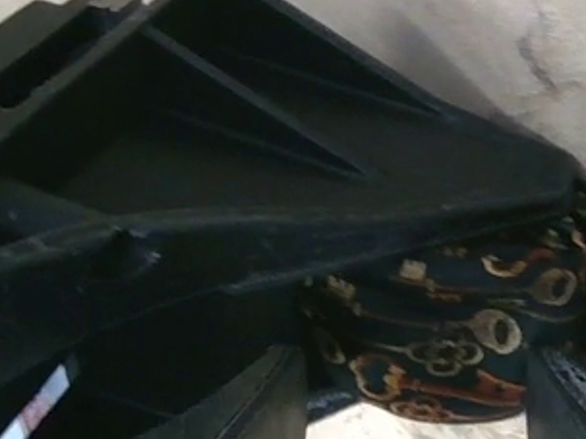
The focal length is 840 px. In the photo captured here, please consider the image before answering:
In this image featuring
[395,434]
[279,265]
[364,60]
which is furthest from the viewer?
[395,434]

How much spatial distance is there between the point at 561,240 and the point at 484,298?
1.7 cm

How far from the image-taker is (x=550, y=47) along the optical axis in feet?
0.467

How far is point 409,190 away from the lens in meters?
0.141

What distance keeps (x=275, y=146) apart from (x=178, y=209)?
21 millimetres

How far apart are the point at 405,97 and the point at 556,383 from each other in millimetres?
64

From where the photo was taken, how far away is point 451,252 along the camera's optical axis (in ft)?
0.465

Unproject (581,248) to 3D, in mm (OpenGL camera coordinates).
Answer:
(50, -5, -140)

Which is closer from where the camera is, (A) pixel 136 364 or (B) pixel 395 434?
(A) pixel 136 364

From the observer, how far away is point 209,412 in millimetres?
104

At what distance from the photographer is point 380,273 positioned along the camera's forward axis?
5.77 inches

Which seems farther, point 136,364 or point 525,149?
point 136,364

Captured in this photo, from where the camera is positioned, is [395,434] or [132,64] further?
[395,434]

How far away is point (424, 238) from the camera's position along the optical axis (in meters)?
0.139

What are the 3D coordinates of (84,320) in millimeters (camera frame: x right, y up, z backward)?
(-28, -14, -123)

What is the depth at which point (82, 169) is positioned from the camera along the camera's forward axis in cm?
14.3

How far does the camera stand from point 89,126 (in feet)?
0.466

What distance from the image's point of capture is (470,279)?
0.141 metres

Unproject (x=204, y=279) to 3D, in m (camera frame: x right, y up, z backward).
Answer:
(-0.013, -0.009, -0.129)

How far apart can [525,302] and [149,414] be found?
2.84 inches

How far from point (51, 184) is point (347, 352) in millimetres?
60

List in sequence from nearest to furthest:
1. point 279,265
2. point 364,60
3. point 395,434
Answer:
point 279,265 → point 364,60 → point 395,434

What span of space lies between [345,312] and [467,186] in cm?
3.3
